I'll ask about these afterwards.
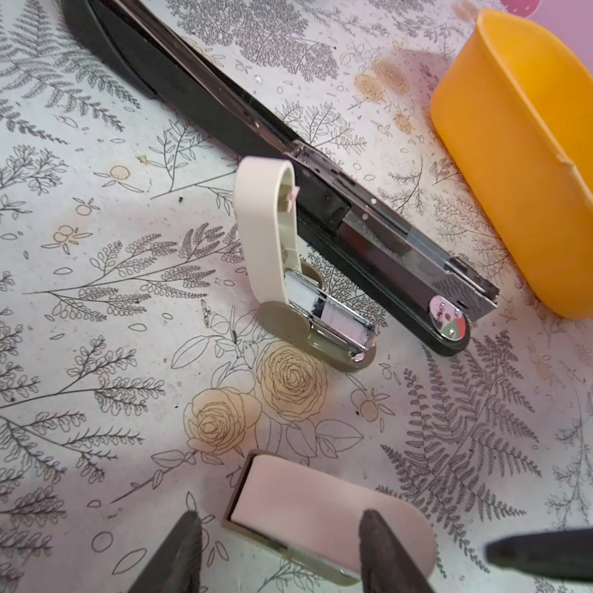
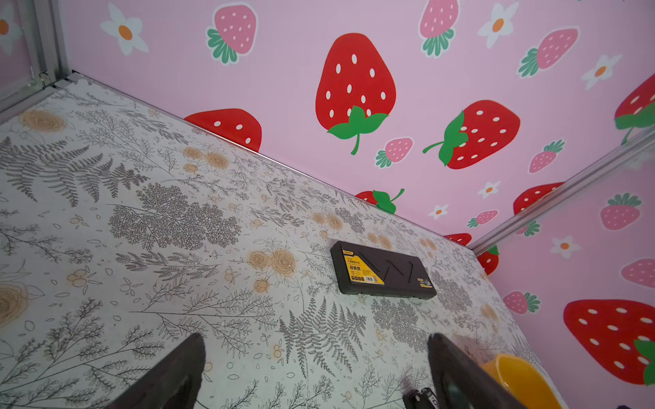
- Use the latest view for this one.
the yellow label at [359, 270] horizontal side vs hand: Right
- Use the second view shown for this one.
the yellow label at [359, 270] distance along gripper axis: 26 cm
